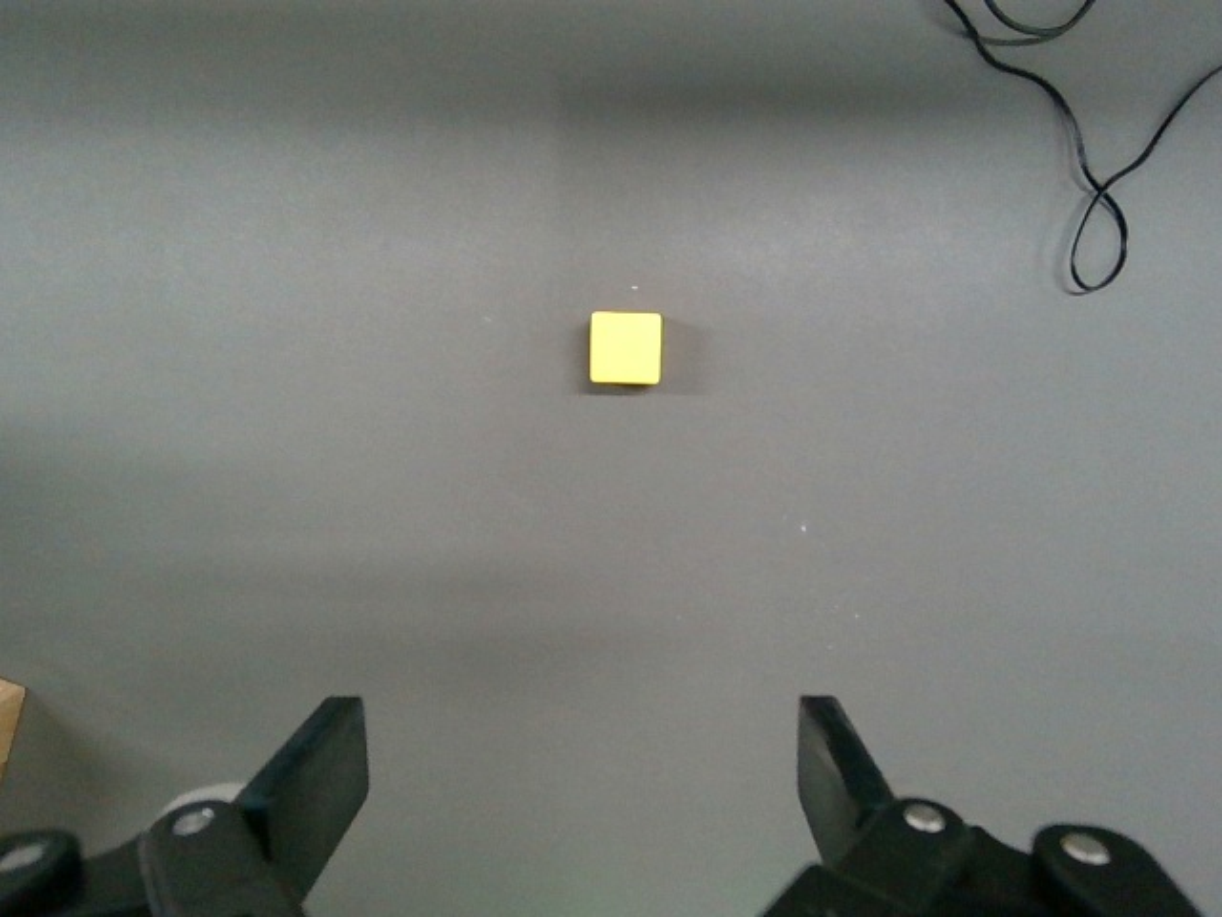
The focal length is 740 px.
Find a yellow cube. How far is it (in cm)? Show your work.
Position in the image: (625, 339)
Endpoints: (590, 348), (661, 348)
Size in the image = 661 - 590 = 71 px
True size ≈ 5.1 cm
Distance from the camera = focal length * true size / size in the image = 740 * 5.1 / 71 = 53.2 cm
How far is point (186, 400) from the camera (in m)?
0.61
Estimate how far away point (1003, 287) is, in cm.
55.8
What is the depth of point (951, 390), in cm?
57.2
